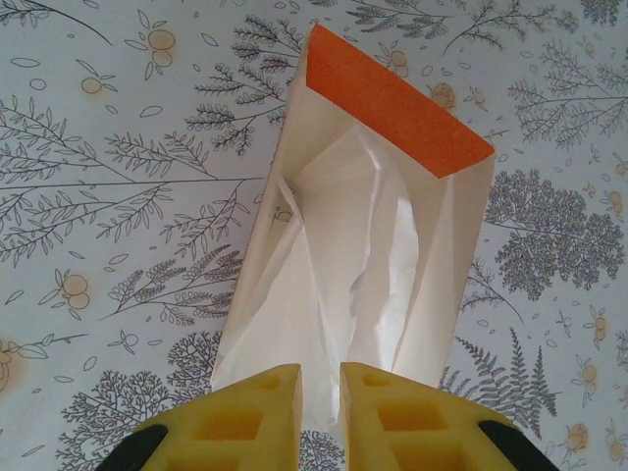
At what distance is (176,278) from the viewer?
19.3 centimetres

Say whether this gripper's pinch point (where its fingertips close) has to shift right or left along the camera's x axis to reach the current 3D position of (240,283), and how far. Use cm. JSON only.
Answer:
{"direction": "left", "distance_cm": 4.1}

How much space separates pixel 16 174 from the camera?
175 millimetres

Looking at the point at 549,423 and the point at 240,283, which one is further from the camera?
the point at 549,423

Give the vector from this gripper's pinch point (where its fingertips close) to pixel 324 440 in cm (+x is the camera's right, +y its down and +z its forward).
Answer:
(0.3, 7.8, 11.8)

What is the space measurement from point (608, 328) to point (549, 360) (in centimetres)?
6.2

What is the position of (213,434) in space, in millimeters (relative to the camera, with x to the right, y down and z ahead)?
(-19, 36, 68)

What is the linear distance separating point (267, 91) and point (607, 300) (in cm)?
28.6

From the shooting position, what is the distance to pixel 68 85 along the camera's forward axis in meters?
0.184

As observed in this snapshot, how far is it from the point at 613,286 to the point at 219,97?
0.310m

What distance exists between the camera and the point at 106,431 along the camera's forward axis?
179 mm

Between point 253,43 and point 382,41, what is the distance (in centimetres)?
8.2

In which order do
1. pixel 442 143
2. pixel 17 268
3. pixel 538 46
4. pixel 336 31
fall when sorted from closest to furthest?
pixel 442 143 < pixel 17 268 < pixel 336 31 < pixel 538 46

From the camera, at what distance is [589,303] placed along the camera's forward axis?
0.911 ft

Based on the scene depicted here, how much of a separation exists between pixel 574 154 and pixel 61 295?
1.122ft

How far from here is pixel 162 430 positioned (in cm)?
6.2

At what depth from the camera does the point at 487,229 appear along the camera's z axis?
0.254 metres

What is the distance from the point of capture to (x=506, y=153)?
264 millimetres

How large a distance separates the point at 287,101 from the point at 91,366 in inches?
6.67

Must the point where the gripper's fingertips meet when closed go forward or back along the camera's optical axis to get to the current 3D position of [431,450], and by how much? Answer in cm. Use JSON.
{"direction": "back", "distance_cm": 3.5}

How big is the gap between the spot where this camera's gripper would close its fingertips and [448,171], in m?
0.061

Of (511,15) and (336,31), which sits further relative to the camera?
(511,15)

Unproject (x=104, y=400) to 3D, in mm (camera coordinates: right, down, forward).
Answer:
(-101, 79, 180)

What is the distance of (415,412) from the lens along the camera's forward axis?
0.235 feet

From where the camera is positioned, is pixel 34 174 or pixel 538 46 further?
pixel 538 46

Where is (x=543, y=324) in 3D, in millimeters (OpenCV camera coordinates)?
(157, 62, 263)

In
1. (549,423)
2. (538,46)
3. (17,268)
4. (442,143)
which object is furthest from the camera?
(538,46)
